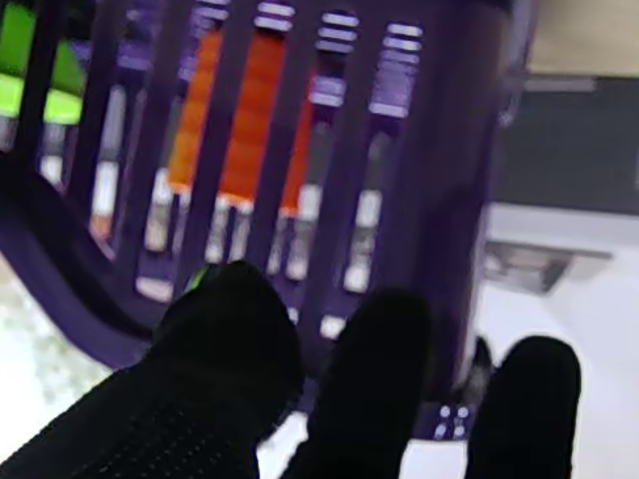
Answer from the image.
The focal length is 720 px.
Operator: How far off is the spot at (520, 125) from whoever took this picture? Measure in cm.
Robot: Approx. 64.7 centimetres.
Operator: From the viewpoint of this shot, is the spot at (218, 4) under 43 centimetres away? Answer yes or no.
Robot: Yes.
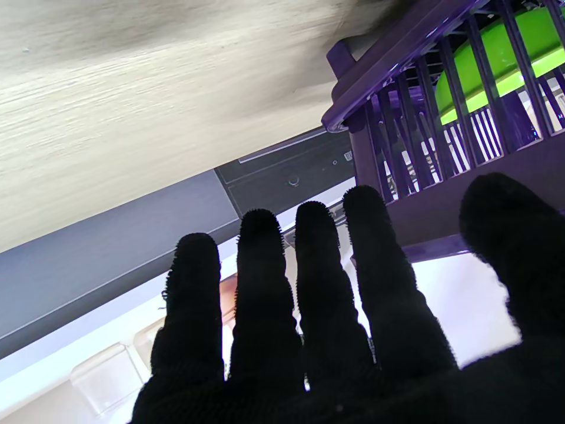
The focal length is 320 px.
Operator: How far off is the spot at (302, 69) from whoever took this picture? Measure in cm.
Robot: Approx. 31.2 centimetres.
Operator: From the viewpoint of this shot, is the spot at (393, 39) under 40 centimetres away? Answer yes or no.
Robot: Yes.
